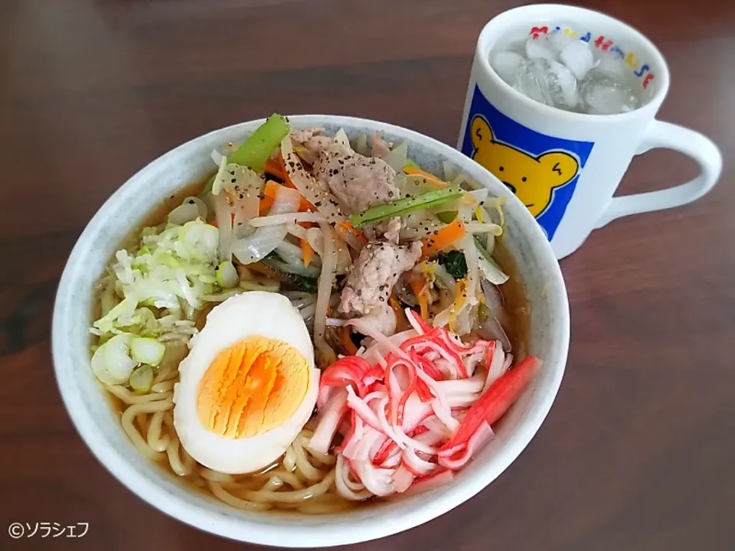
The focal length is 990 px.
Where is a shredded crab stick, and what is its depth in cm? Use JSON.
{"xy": [413, 408], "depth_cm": 31.7}
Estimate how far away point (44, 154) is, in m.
0.430
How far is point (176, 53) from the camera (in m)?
0.482
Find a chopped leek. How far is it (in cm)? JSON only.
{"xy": [162, 280], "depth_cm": 33.9}
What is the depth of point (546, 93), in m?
0.368
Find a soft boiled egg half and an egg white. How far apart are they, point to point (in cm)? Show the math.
Soft boiled egg half: at (246, 384), depth ≈ 32.0 cm
Egg white: at (204, 353), depth ≈ 32.5 cm
Difference in the image plane ≈ 1.7 cm
Depth difference = 32.5 − 32.0 = 0.5 cm
Total distance = √(difference in the image plane² + depth difference²) = √(1.7² + 0.5²) = 1.8 cm
